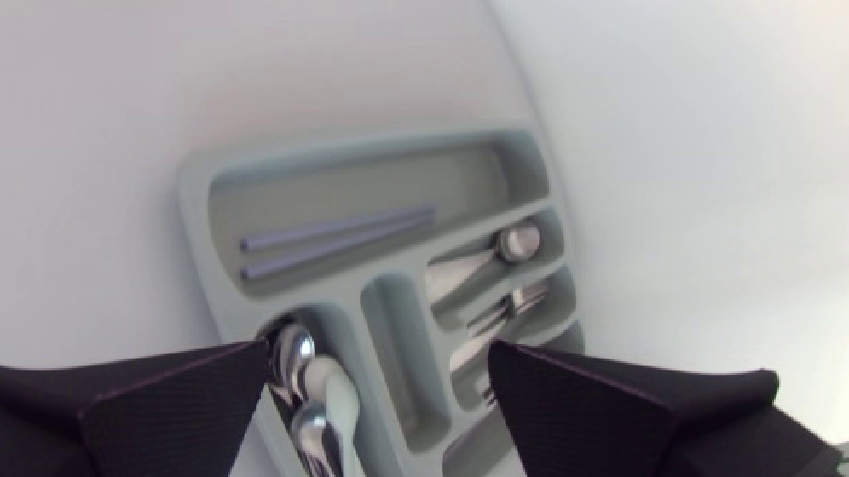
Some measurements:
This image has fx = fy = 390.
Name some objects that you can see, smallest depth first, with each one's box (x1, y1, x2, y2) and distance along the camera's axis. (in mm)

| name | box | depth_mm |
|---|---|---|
| metal spoon | [276, 322, 315, 402] | 203 |
| gray chopstick | [240, 204, 436, 252] | 222 |
| gray chopstick | [240, 208, 436, 281] | 229 |
| metal fork | [450, 279, 549, 373] | 343 |
| metal spoon | [424, 220, 542, 305] | 387 |

